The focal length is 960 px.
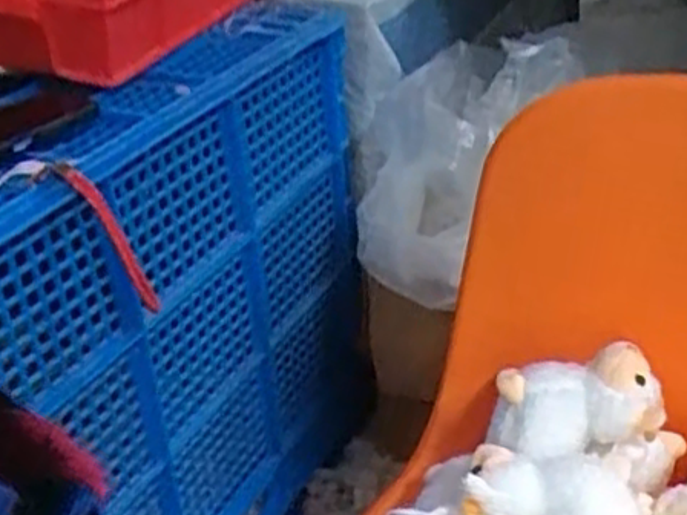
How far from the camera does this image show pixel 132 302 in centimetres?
75.6

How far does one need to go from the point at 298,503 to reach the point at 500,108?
19.41 inches

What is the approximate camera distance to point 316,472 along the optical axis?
3.601 feet

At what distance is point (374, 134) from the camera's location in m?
0.990

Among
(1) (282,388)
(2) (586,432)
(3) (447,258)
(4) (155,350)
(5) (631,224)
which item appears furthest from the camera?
(1) (282,388)

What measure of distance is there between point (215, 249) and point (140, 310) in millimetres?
128

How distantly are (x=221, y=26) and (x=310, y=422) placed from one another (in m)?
0.460

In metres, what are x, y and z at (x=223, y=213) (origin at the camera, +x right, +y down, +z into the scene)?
(-0.107, -0.039, 0.860)

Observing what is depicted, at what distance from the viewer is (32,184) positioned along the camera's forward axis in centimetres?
67.2

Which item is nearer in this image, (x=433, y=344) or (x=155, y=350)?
(x=155, y=350)

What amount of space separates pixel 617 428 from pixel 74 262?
39.3 centimetres

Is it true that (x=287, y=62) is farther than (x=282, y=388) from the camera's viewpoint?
No

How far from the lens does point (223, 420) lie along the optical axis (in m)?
0.936

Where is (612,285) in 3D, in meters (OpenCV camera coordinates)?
(0.224, 0.024, 0.791)

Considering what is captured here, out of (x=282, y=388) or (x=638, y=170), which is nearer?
(x=638, y=170)

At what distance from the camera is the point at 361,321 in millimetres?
1017

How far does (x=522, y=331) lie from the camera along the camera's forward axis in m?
0.901

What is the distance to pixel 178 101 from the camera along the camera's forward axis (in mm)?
797

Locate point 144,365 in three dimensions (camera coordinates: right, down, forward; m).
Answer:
(-0.160, 0.087, 0.785)

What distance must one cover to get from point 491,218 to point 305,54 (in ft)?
0.838

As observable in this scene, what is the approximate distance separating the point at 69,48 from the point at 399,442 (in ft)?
1.760

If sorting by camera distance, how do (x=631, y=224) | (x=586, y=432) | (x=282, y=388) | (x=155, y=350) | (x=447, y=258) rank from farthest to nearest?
(x=282, y=388), (x=447, y=258), (x=155, y=350), (x=631, y=224), (x=586, y=432)

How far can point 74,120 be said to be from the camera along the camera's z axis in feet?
2.514
